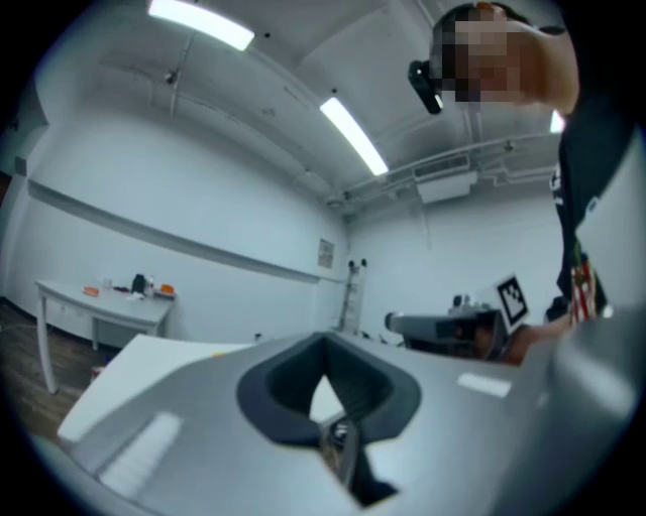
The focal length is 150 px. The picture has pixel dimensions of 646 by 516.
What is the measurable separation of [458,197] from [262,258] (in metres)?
3.546

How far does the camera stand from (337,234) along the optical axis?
11.285 feet

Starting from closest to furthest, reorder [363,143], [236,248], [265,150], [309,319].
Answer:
[363,143] → [236,248] → [265,150] → [309,319]

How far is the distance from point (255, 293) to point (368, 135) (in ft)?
8.300

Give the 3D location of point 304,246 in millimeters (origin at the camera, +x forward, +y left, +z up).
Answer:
(2698, 354, 195)

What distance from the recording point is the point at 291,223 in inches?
99.47

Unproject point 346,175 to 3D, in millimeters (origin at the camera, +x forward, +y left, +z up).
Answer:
(2731, -438, 1585)

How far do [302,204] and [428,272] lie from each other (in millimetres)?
2584

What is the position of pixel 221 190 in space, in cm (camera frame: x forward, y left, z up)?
(172.0, 137.1, 89.1)

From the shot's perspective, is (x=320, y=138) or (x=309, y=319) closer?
(x=320, y=138)

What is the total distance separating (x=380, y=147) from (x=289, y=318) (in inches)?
127.28

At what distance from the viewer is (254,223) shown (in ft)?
6.758

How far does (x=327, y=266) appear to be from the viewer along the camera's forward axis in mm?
3087

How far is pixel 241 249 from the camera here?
74.59 inches

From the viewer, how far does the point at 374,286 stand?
294.1 cm

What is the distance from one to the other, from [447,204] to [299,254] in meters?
2.894

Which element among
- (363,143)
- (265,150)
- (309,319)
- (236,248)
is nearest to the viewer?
(363,143)

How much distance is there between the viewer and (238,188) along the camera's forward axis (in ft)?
6.221

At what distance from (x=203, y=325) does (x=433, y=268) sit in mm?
3513

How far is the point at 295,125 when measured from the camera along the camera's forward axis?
1797 mm

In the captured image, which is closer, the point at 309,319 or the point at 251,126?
the point at 251,126

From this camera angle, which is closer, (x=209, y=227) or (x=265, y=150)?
(x=209, y=227)

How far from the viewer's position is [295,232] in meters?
2.574
